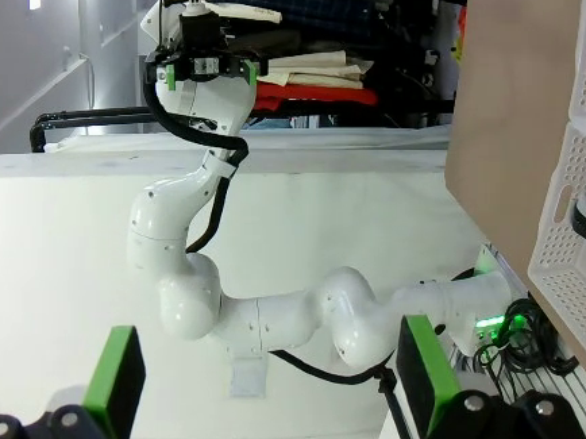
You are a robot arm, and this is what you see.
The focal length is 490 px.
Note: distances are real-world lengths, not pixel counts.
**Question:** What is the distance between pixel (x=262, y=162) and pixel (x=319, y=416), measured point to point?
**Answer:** Approximately 5.0 feet.

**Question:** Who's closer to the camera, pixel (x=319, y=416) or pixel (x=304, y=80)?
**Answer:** The closer one is pixel (x=304, y=80).

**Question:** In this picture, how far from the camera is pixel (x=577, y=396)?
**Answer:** The depth is 2.4 feet.

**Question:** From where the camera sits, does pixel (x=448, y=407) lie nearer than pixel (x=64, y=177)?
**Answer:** yes

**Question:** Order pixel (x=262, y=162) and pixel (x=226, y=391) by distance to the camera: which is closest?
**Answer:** pixel (x=262, y=162)

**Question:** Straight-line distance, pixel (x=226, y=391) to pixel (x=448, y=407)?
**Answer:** Roughly 8.2 feet in a straight line.

